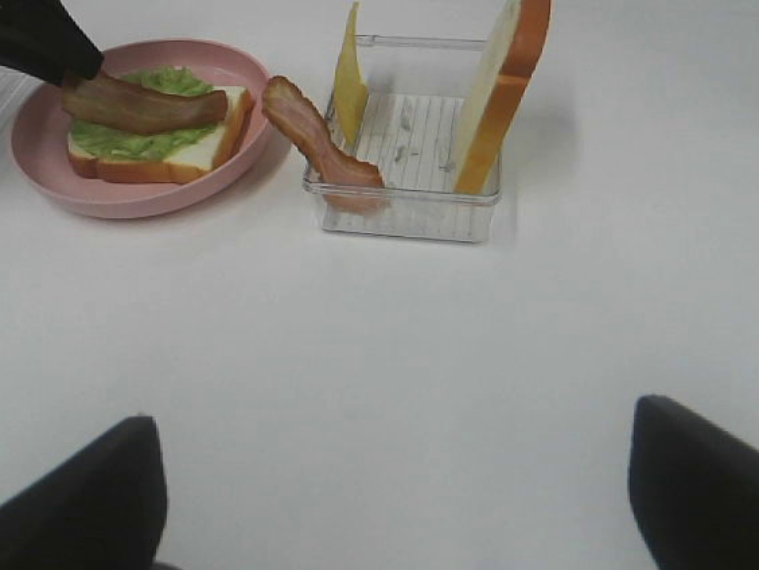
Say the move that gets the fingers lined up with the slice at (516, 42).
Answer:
3.3 inches right / 2.3 inches up.
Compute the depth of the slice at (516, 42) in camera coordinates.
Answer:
Roughly 15.9 inches.
